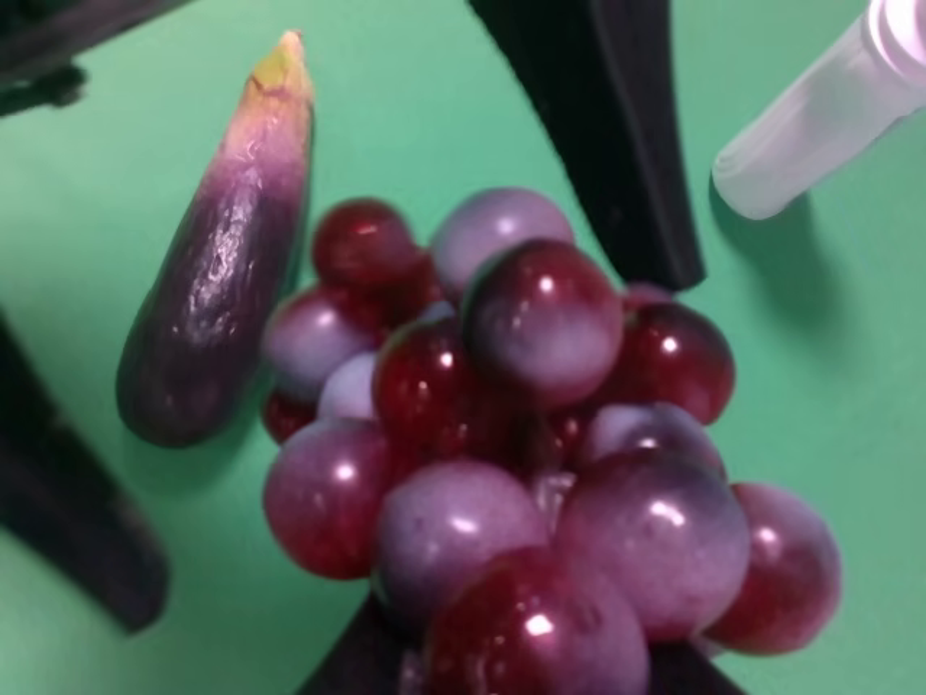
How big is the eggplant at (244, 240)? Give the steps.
Physical size ≈ 15.3 cm
Opposite edges: (150, 442), (313, 95)
Size in pixels = √((313 - 150)² + (442 - 95)²) = 383 px
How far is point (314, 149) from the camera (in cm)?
36.8
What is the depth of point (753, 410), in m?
0.382
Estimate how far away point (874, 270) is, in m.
0.411
